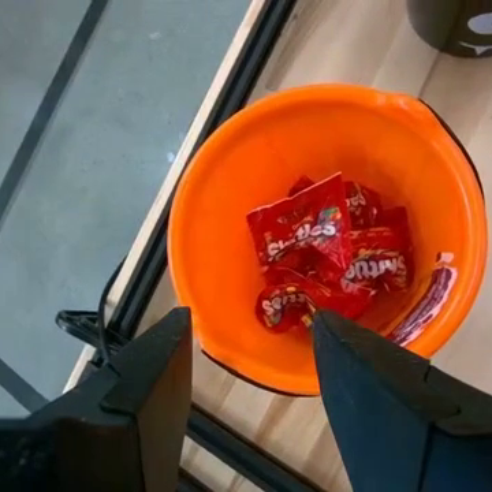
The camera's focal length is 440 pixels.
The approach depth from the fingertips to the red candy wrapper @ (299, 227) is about 186 mm.
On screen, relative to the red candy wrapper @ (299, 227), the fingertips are lower.
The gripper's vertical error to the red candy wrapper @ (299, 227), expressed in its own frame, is 31 mm down.
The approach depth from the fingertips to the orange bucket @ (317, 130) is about 185 mm.
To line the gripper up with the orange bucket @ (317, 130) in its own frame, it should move 53 mm right and 32 mm up.
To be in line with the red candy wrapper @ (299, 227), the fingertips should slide 46 mm right.
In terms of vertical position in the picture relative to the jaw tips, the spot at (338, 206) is further up.
